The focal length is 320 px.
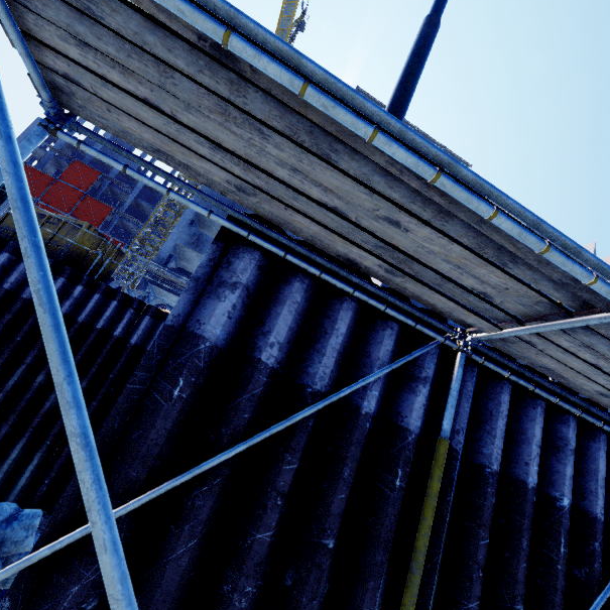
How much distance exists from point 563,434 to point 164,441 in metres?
4.11

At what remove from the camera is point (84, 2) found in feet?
5.09

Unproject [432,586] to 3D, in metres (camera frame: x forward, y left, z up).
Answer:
(2.70, -1.06, -2.33)

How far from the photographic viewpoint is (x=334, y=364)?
9.40ft

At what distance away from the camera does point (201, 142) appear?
84.3 inches

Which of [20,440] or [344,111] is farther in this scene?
[20,440]

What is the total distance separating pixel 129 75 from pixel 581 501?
5595 millimetres

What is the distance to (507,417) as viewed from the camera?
11.5 feet

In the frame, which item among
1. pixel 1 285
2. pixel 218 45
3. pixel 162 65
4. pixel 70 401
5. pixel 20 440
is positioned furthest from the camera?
pixel 1 285

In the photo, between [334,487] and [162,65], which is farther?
[334,487]

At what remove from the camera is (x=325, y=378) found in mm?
2796

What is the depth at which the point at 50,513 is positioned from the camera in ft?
26.9

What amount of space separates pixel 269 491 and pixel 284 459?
0.25 metres

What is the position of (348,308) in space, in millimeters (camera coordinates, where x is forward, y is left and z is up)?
(3014, -409, -25)

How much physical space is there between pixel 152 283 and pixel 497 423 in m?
25.9

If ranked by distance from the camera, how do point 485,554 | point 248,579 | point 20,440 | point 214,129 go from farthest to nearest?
point 20,440 → point 485,554 → point 248,579 → point 214,129

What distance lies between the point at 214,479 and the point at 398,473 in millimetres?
1556

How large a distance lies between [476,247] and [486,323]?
1029 mm

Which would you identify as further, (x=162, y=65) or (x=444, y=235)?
(x=444, y=235)

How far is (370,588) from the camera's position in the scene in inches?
100

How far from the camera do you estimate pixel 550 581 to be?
10.2 feet

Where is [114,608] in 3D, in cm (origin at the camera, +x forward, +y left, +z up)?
(76, 43, -69)

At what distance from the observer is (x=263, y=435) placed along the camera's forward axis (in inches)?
97.0
